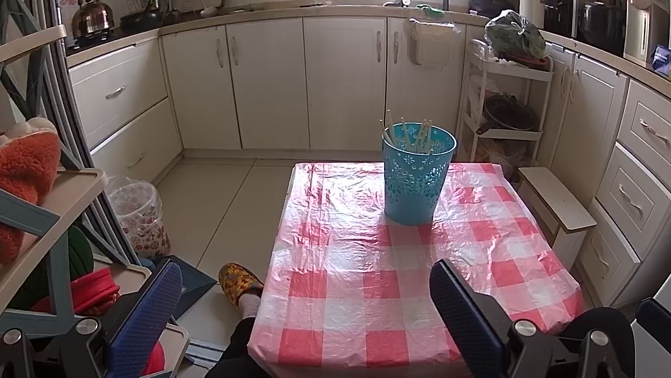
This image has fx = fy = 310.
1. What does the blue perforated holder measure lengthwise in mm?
203 mm.
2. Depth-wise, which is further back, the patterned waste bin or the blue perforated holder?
The patterned waste bin.
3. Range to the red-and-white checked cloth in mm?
421 mm.
